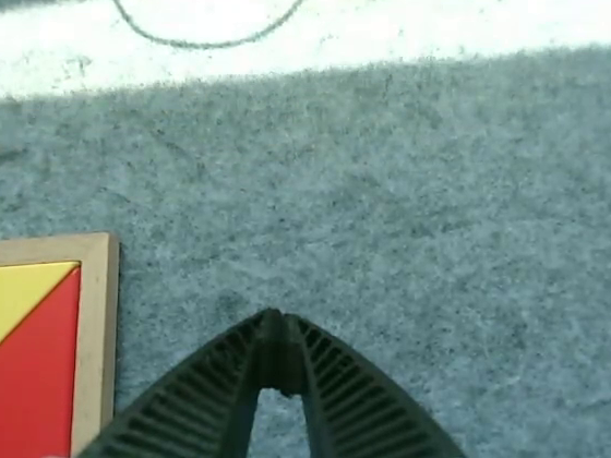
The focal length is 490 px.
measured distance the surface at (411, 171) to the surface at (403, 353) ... 6.5 cm.
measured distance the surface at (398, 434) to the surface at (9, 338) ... 14.0 cm.
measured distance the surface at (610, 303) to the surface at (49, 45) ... 23.4 cm.
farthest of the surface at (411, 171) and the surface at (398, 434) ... The surface at (411, 171).
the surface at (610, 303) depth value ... 16.1 cm.
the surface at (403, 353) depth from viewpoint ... 16.3 cm.
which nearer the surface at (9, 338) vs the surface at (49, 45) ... The surface at (9, 338).
